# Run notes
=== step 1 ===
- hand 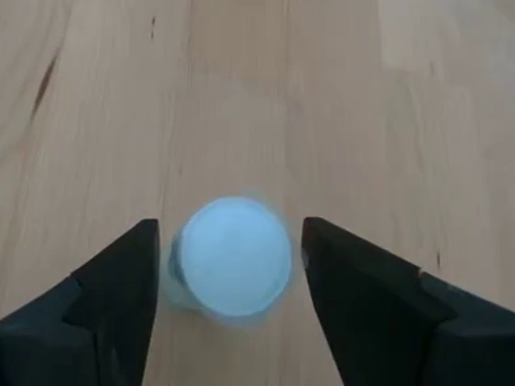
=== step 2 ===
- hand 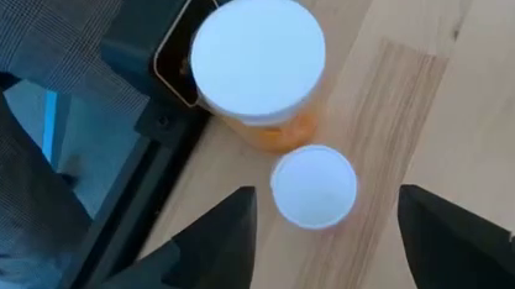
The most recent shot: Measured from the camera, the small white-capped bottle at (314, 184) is 12.5 centimetres away.
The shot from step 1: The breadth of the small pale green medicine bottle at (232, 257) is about 2.5 centimetres.
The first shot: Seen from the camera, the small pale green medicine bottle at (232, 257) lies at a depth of 9.1 centimetres.
